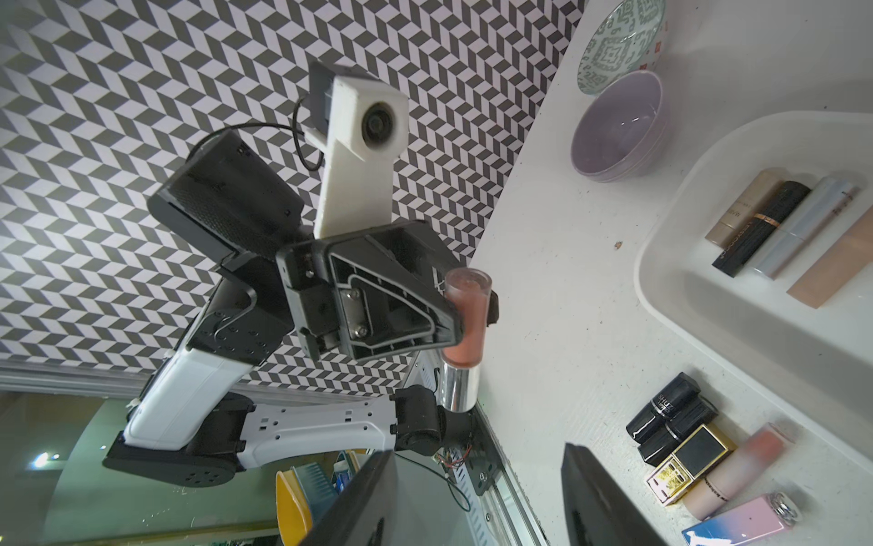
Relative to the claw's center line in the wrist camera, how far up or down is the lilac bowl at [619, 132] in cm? up: 7.6
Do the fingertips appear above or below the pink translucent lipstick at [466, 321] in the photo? below
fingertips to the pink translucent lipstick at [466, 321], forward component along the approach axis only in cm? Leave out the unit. 5.9
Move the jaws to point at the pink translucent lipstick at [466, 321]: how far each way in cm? left: 0.0, up: 0.9
